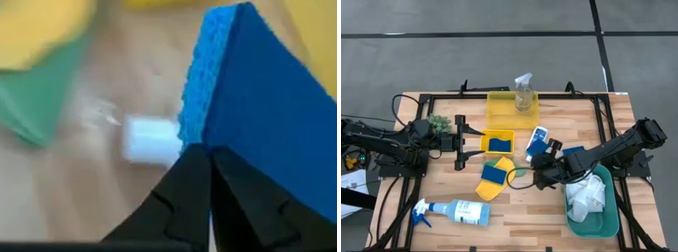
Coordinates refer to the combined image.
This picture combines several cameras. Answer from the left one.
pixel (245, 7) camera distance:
12.0 cm
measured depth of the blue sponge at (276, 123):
13.3 cm
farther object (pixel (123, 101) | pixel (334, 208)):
Pixel (123, 101)
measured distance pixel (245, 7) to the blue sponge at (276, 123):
3.9 cm
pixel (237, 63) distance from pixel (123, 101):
15.2 cm
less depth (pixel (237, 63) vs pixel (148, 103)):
Pixel (237, 63)
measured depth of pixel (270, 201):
7.3 cm
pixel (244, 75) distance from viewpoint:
12.0 cm
